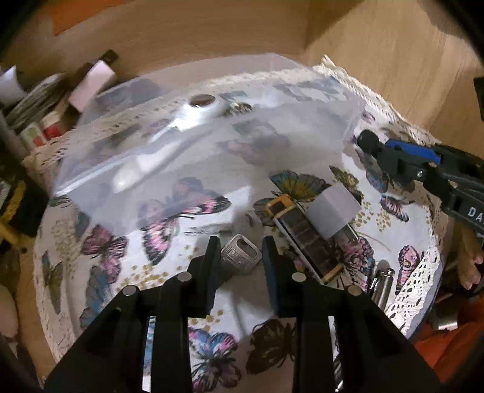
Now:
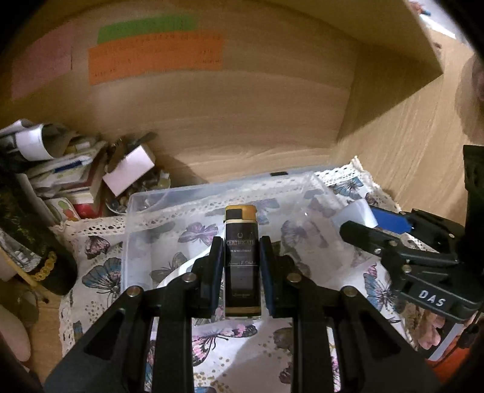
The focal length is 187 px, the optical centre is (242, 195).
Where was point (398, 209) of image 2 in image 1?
[382, 100]
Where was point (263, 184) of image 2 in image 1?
[229, 79]
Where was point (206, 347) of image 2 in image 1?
[167, 232]
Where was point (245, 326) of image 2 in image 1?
[215, 198]
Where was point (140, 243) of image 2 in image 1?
[104, 149]
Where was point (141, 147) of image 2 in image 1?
[102, 61]
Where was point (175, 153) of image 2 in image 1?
[138, 70]
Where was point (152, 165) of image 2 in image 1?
[113, 73]
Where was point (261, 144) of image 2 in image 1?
[223, 50]
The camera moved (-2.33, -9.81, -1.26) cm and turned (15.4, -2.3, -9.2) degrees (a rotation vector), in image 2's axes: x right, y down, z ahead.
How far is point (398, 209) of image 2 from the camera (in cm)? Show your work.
Same point in image 1: (382, 100)
Lens distortion: too large to triangulate
Depth by eye: about 29.0 cm
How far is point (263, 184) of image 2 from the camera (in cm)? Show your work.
Same point in image 1: (229, 79)
Lens distortion: too large to triangulate
Depth by eye: about 32.7 cm
